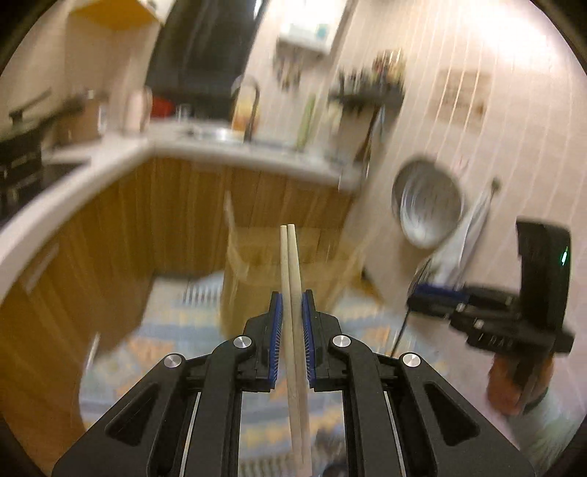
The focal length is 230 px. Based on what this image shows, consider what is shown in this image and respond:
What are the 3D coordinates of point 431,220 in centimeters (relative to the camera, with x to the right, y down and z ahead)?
(48.5, -8.0, 68.3)

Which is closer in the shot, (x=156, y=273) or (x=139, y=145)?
(x=139, y=145)

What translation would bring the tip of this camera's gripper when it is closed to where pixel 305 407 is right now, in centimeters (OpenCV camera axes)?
(0.8, 7.4, -1.0)

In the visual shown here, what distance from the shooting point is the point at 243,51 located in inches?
42.49

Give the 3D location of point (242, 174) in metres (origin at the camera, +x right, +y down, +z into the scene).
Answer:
(-0.235, -0.317, 0.991)

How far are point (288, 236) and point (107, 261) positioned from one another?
75.0 cm

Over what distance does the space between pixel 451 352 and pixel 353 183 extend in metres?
0.86

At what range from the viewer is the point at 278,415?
23.2cm

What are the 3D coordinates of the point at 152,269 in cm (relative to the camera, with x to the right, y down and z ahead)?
(-82.0, 15.1, 113.0)

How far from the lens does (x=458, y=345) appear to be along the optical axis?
1.646 ft

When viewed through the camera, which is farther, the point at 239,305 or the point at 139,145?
the point at 139,145

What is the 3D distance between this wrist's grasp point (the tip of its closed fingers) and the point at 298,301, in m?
0.004

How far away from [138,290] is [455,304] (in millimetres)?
1166

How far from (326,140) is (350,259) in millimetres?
1269

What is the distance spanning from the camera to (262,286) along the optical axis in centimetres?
25.4

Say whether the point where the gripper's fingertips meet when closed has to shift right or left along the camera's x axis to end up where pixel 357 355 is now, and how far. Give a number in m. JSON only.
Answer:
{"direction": "right", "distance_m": 0.025}

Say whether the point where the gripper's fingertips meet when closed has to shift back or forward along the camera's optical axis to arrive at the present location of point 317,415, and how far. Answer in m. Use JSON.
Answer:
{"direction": "forward", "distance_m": 0.113}

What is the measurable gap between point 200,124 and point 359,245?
49.71 inches

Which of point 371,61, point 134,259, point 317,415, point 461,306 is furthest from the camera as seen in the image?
point 371,61

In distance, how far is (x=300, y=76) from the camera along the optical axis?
48.09 inches

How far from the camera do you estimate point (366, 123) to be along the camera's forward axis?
1.08 meters

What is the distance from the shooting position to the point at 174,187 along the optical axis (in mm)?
946

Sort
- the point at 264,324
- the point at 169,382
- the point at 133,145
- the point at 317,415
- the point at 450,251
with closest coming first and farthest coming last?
the point at 169,382 < the point at 264,324 < the point at 317,415 < the point at 450,251 < the point at 133,145

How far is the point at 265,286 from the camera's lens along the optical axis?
0.26 meters

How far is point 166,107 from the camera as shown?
1138mm

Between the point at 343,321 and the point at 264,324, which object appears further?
the point at 343,321

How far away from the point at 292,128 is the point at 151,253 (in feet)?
4.00
